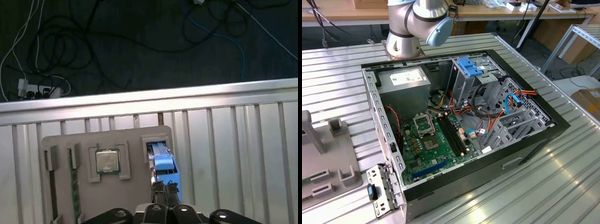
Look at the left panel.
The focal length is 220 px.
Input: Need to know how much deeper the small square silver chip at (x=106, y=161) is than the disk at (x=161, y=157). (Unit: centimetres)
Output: Approx. 12.7 cm
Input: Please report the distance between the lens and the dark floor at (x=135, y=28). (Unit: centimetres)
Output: Approx. 114.7 cm
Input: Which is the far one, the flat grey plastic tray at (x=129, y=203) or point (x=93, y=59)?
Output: Point (x=93, y=59)
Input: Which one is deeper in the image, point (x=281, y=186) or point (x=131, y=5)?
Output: Point (x=131, y=5)
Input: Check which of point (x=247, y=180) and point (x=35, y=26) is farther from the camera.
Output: Point (x=35, y=26)
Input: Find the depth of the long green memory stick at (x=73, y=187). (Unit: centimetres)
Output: Approx. 32.0 cm
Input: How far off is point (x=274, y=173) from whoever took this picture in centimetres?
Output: Approx. 35.5 cm
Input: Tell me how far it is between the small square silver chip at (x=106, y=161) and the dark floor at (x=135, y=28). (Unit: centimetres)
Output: Approx. 97.2 cm
